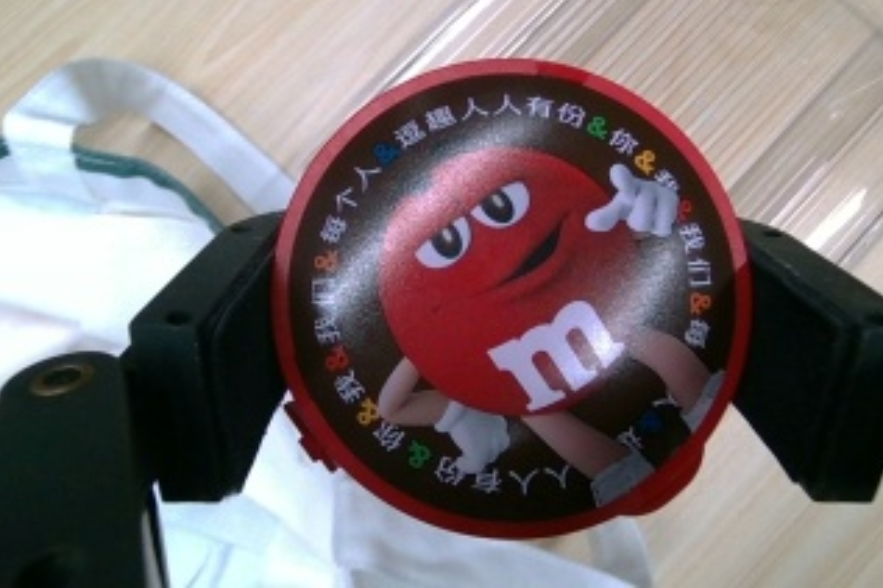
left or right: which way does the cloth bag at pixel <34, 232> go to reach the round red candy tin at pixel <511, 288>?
right
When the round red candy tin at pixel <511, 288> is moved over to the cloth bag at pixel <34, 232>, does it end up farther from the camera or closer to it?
farther
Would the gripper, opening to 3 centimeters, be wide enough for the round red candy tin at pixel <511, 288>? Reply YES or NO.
NO.
